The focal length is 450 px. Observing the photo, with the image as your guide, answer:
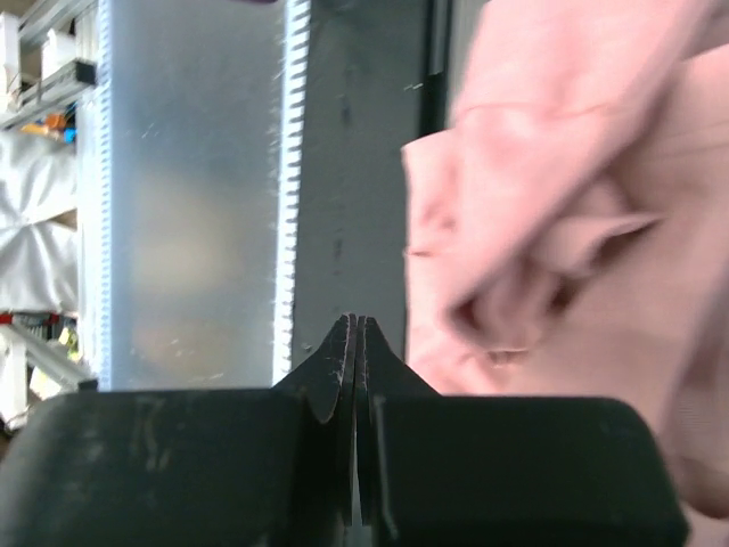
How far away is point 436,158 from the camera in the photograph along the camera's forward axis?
232mm

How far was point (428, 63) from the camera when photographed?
267 millimetres

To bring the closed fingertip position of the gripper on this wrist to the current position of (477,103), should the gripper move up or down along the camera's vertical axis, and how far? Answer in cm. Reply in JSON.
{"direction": "up", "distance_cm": 8.1}

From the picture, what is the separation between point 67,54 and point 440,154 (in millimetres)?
666

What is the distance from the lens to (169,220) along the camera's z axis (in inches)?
18.50

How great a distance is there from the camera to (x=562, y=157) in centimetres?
14.0

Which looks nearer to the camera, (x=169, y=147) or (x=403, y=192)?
(x=403, y=192)

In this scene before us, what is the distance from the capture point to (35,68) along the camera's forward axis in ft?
2.30

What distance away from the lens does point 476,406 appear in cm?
3.5

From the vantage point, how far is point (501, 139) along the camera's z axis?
0.509 ft

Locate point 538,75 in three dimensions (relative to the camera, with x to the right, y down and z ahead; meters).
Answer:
(0.058, -0.066, 0.148)

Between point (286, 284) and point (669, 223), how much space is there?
0.878 ft

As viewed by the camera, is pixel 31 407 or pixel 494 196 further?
pixel 31 407

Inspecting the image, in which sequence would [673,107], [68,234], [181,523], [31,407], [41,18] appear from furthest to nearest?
[68,234] > [31,407] > [41,18] > [673,107] > [181,523]

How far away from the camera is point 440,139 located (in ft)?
0.76

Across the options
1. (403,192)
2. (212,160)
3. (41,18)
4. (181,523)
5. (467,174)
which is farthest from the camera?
(41,18)

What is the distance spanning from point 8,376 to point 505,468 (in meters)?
0.96

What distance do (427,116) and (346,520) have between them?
237 mm

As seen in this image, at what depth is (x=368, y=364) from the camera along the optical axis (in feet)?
0.33

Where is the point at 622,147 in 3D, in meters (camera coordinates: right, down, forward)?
(0.079, -0.039, 0.136)

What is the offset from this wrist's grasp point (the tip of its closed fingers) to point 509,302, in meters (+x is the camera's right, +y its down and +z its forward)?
(0.062, -0.006, 0.034)

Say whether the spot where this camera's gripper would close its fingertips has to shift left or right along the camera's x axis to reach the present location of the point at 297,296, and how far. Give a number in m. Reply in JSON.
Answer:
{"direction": "left", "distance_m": 0.050}

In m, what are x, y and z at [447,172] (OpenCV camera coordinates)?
(0.041, -0.051, 0.228)

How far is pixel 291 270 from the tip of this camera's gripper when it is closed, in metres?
0.21

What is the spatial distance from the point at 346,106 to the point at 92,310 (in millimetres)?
507

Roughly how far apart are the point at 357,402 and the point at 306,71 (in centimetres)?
30.7

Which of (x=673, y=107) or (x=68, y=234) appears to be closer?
(x=673, y=107)
